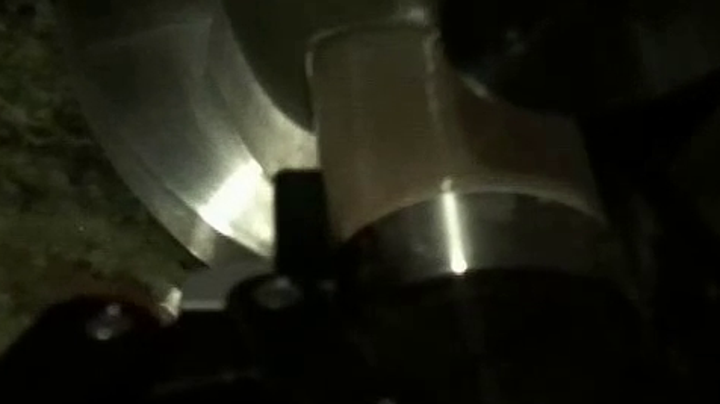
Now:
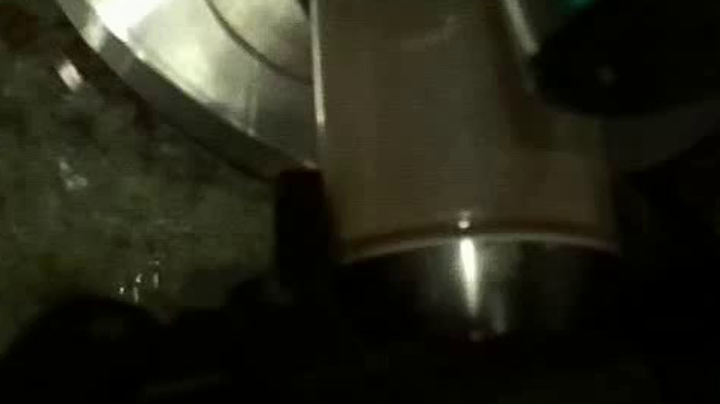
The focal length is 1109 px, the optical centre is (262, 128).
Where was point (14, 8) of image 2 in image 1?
[127, 277]
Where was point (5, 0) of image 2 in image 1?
[118, 271]
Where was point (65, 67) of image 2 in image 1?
hidden
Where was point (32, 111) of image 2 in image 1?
hidden
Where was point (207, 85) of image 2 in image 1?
hidden
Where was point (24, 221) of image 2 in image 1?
out of view
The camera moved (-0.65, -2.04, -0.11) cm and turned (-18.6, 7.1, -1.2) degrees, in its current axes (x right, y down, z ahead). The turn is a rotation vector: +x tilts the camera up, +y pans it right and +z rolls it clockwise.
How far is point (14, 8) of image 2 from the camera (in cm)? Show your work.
Same point in image 1: (127, 277)
Lens distortion: small
Corrected for the turn = (127, 277) rotated by (18.6, -7.1, 1.2) degrees = (-18, -92)
Shift in y = -92 - 8 = -100 px
Pixels from centre = -92 - 128 = -220 px
Depth = (focal length * move down - pixels from centre * move ahead) / shift = (1109 * (-2.04) - (-220) * (-0.11)) / (-100) = (-2262.36 - 24.2) / (-100) = -2286.56 / (-100) = 22.9 cm
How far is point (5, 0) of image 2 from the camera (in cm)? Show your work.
Same point in image 1: (118, 271)
Lens distortion: small
Corrected for the turn = (118, 271) rotated by (18.6, -7.1, 1.2) degrees = (-28, -99)
Shift in y = -99 - 0 = -99 px
Pixels from centre = -99 - 128 = -227 px
Depth = (focal length * move down - pixels from centre * move ahead) / shift = (1109 * (-2.04) - (-227) * (-0.11)) / (-99) = (-2262.36 - 24.97) / (-99) = -2287.33 / (-99) = 23.1 cm
